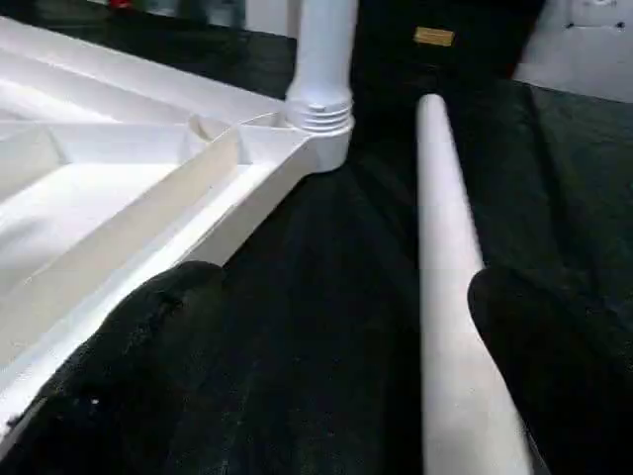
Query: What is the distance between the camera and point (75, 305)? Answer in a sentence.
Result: Relative to the camera, point (75, 305) sits at a depth of 19.7 cm.
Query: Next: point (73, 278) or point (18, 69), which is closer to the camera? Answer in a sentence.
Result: In the depth comparison of point (73, 278) and point (18, 69), the closer one is point (73, 278).
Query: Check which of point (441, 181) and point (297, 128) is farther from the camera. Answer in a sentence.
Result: Depth comparison of point (441, 181) and point (297, 128): the farther is point (297, 128).
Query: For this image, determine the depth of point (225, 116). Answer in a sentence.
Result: In this image, the depth of point (225, 116) is roughly 35.6 cm.
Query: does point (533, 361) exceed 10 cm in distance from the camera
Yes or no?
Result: no
